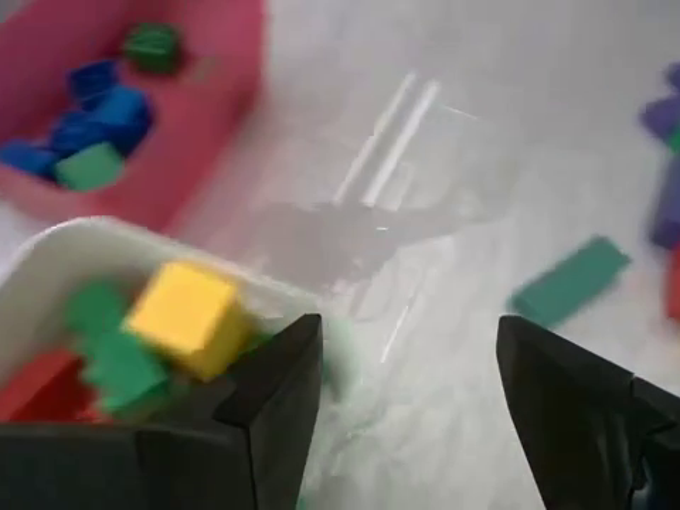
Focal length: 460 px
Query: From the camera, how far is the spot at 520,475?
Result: I'd say 22.0 cm.
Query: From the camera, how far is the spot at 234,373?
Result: I'd say 7.6 cm.
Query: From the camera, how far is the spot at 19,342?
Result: I'd say 18.8 cm.
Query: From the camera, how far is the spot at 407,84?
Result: I'd say 35.1 cm.
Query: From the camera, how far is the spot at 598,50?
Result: I'd say 37.8 cm.
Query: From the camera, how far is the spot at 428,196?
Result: I'd say 30.1 cm.
